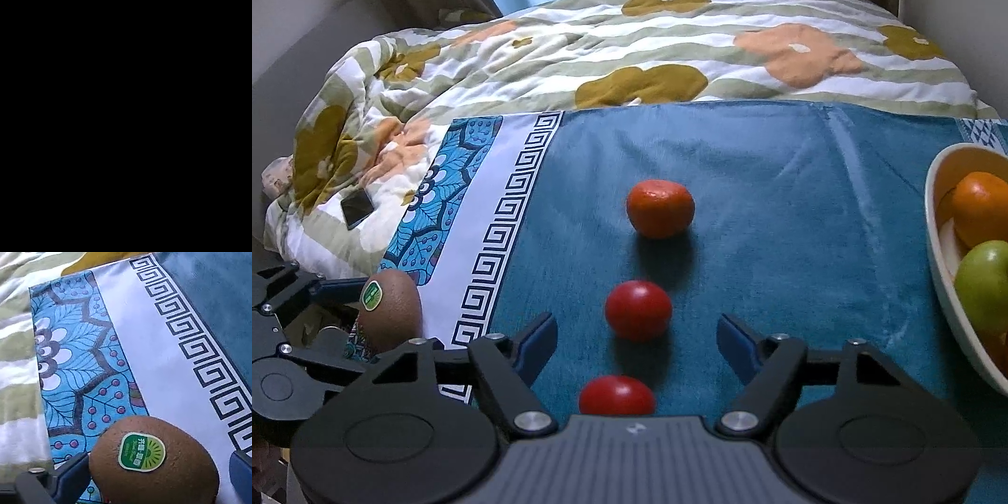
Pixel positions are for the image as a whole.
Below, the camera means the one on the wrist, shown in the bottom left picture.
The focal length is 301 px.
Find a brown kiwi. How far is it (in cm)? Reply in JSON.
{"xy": [153, 469], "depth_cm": 12.1}
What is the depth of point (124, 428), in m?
0.133
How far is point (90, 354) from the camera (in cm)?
21.4
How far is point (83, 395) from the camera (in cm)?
19.5
